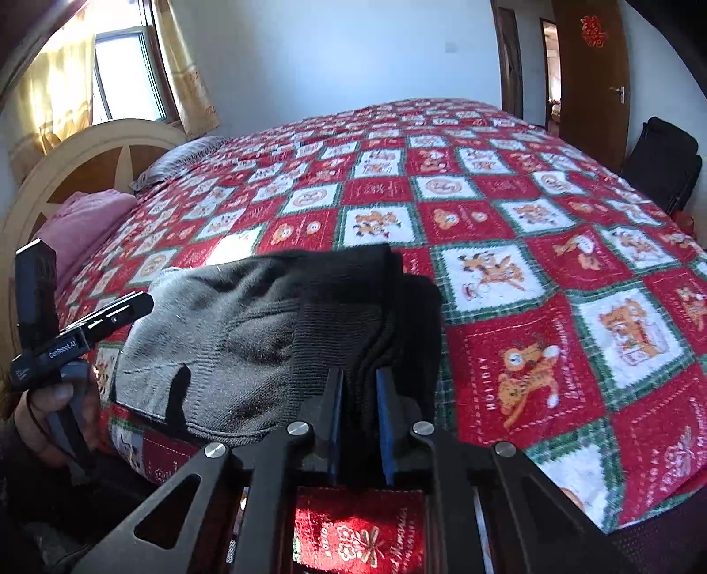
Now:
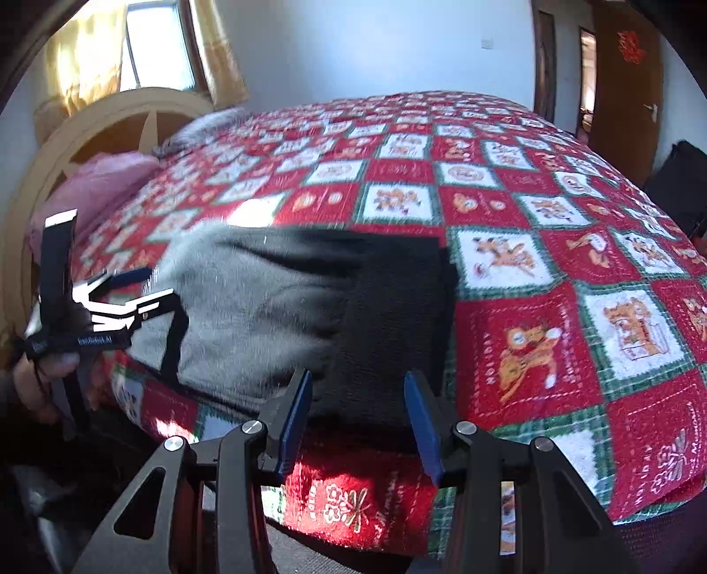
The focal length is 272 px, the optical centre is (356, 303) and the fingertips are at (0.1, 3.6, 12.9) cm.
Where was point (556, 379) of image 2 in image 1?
[559, 398]
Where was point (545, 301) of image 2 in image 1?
[539, 316]
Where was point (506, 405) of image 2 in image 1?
[510, 431]
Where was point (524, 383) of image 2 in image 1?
[526, 406]
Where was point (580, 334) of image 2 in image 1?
[578, 347]
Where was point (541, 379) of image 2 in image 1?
[543, 400]
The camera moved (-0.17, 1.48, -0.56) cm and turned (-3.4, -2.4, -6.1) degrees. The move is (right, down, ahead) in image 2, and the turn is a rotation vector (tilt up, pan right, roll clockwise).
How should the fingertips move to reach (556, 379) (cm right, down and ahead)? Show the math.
In image 1: (559, 398)
Lens distortion: too large to triangulate
Depth ≈ 11.6 cm
Right of the camera ≈ 11.1 cm
Down from the camera ≈ 4.2 cm
Offset = (right, down, depth) − fingertips = (11.1, 4.2, 11.6) − (0.1, 3.6, 12.9) = (11.0, 0.6, -1.3) cm
Between the fingers? no
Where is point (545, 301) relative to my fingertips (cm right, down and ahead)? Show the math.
In image 1: (539, 316)
Lens distortion: too large to triangulate
Depth ≈ 15.7 cm
Right of the camera ≈ 13.3 cm
Down from the camera ≈ -0.2 cm
Offset = (right, down, depth) − fingertips = (13.3, -0.2, 15.7) − (0.1, 3.6, 12.9) = (13.2, -3.8, 2.8) cm
Between the fingers? no
